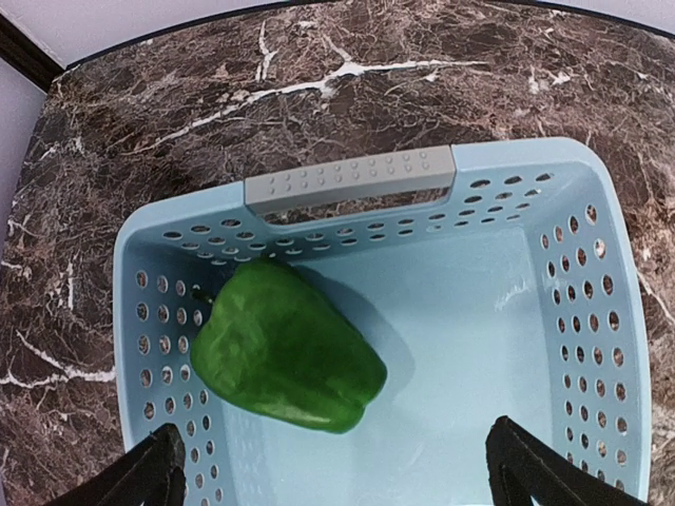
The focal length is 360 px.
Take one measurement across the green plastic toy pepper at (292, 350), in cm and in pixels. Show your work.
Real size ≈ 6.0 cm
Edge pixels: (249, 412), (329, 300)
Apparent size = √((329 − 249)² + (412 − 300)²) = 138 px
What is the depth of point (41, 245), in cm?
25.6
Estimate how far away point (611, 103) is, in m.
0.20
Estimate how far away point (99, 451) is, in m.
0.21
